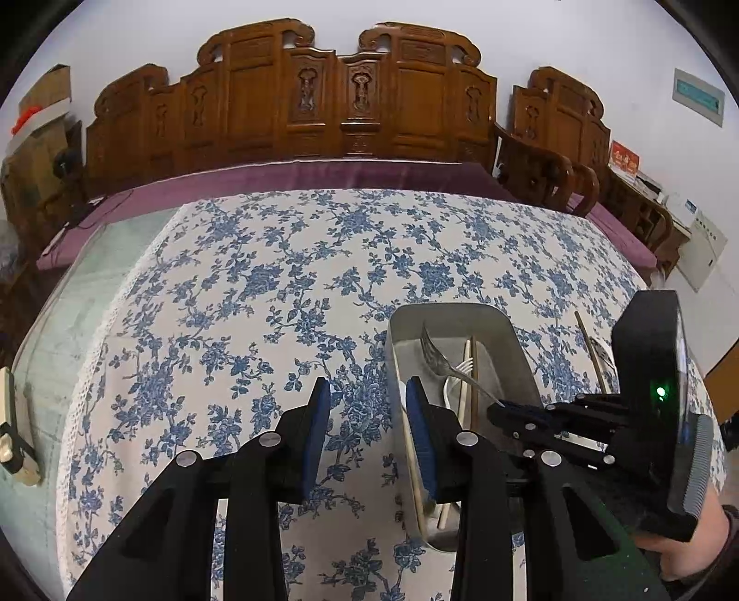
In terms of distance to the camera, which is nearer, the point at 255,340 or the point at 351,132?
the point at 255,340

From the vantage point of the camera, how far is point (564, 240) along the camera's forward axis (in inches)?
19.56

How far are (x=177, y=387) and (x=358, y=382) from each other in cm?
19.1

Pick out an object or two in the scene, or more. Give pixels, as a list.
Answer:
- tray [397,352]

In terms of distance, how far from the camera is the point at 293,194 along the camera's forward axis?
519 mm

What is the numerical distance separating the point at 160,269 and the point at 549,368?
1.844ft

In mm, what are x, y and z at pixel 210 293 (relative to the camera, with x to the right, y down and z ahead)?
(-206, -27, 328)

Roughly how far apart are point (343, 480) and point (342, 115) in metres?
1.193

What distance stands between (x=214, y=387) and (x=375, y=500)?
0.600 ft

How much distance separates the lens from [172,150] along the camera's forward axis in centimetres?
89.9

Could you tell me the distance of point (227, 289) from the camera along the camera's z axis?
336 millimetres

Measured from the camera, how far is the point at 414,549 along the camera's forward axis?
0.162m

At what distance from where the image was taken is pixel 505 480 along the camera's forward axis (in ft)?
0.200

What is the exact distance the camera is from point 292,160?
1003 millimetres

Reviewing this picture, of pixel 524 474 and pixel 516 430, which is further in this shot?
pixel 516 430

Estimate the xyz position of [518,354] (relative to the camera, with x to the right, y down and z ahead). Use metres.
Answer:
(0.139, 0.037, 0.237)

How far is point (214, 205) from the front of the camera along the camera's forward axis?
1.606 feet

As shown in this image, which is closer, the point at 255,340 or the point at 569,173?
the point at 255,340
